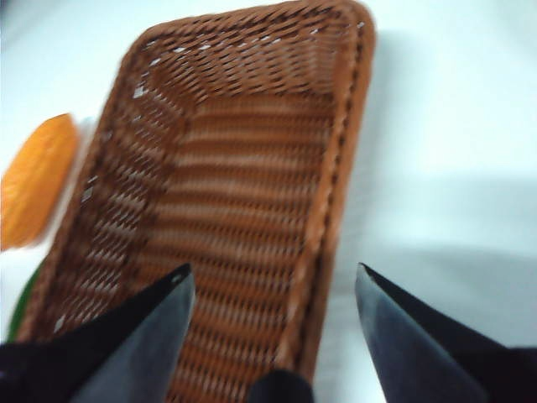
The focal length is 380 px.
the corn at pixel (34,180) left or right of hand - Left.
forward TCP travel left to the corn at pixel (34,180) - 20.7 centimetres.
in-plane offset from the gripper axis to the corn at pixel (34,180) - 20.7 centimetres left, 3.0 centimetres down.
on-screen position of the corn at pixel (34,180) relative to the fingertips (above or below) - Above.
